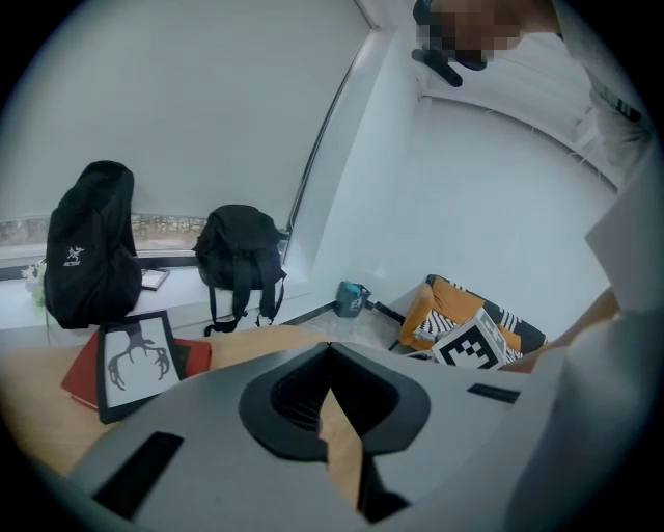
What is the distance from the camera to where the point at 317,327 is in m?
1.14

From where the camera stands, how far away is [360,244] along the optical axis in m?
1.33

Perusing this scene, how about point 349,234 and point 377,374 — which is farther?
point 349,234

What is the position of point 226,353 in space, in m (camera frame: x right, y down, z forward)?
(-0.214, 0.180, 0.272)

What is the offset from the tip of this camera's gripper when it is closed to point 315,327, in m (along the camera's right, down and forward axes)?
(-0.104, 0.393, 1.020)

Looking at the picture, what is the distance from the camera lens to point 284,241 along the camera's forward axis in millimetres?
850

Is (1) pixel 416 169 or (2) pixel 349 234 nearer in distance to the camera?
(2) pixel 349 234

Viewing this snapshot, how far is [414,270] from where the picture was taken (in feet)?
4.91

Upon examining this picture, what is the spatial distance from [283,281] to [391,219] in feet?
4.38

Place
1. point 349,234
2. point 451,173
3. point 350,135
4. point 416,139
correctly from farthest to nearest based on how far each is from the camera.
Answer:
point 416,139, point 451,173, point 349,234, point 350,135

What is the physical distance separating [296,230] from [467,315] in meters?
1.53

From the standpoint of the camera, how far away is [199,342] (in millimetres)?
233

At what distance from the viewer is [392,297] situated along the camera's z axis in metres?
1.64

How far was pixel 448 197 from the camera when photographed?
1.26 m

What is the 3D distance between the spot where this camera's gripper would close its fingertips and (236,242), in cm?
59.1

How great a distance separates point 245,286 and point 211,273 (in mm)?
137

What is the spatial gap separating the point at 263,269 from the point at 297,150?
67.2cm

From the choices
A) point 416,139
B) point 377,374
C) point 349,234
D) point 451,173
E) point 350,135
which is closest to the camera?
point 377,374

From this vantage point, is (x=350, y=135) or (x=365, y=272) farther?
(x=365, y=272)

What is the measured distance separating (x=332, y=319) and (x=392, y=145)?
156.8 centimetres

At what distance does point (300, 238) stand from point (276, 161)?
454 millimetres

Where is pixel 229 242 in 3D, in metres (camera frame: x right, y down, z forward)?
(-0.377, -0.098, 0.537)

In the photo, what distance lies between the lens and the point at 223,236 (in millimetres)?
522

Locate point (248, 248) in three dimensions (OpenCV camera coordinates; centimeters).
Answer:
(-32.2, -7.8, 58.7)

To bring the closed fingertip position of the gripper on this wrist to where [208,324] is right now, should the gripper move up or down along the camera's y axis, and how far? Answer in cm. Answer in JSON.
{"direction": "down", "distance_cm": 16.6}

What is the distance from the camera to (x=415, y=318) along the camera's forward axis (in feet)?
3.13

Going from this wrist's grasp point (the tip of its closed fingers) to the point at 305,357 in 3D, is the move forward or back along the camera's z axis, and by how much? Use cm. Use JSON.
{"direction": "back", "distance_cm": 2.8}
